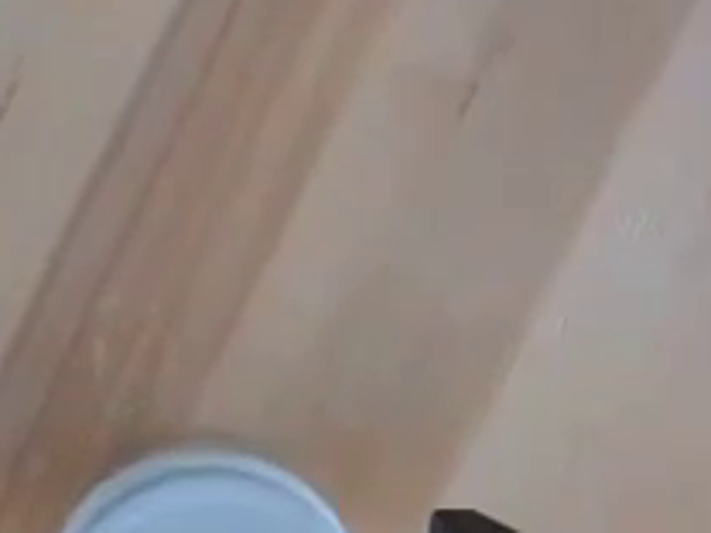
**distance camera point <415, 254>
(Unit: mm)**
195mm.

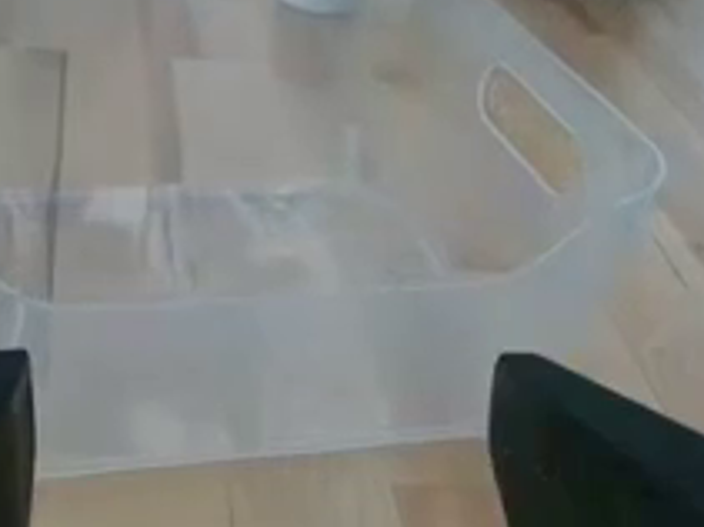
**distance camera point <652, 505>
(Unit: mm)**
82mm.

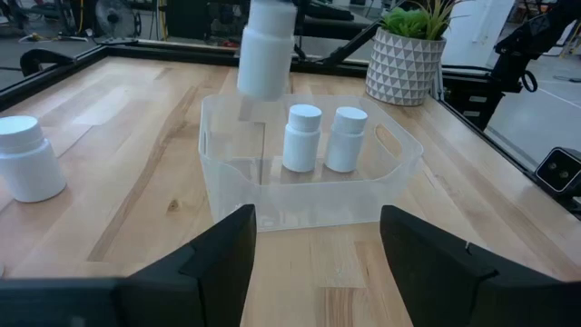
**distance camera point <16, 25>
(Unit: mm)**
3298mm.

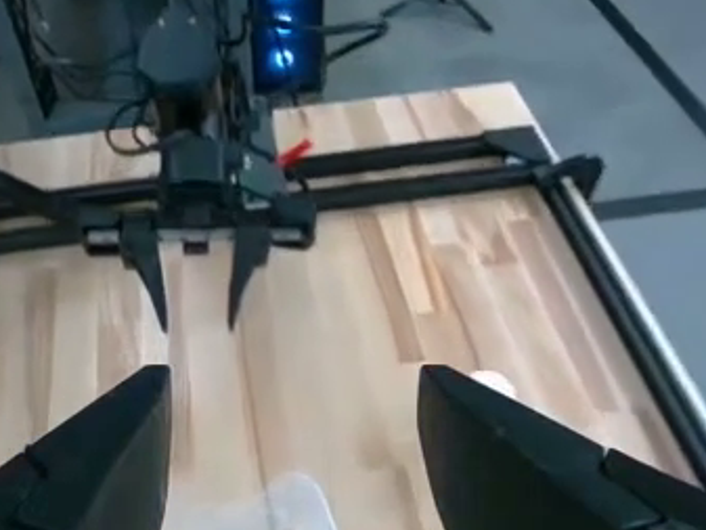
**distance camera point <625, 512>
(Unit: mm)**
67mm.

